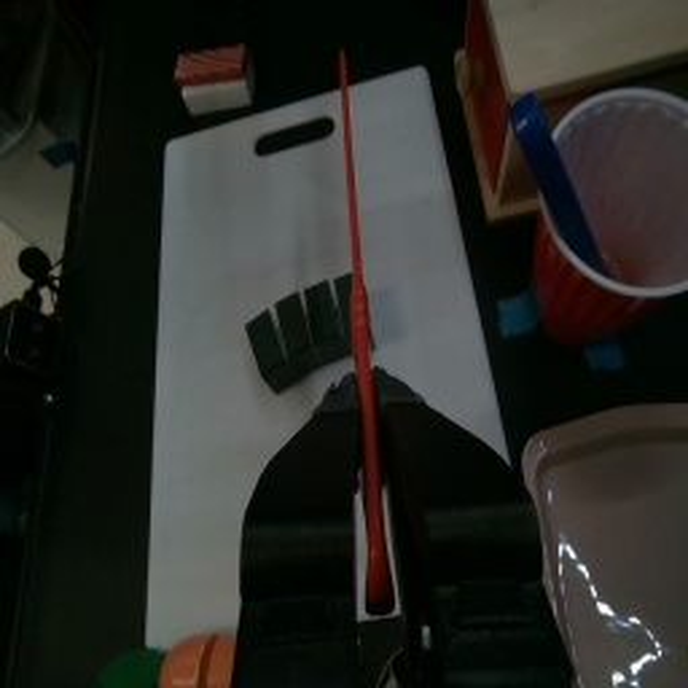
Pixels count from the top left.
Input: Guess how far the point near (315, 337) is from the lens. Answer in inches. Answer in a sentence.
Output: The range from the camera to the point near (315, 337) is 12.5 inches.
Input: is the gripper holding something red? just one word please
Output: yes
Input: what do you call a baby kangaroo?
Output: a joey
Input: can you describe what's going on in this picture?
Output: a dark gripper is holding a long, thin red tool over a white cutting board with some dark green pieces on it. around the board there's a cup with something blue in it, a shiny tray, a wooden item and a small red and white block. the table underneath is black and the lighting is pretty dim.
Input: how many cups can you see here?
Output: just one
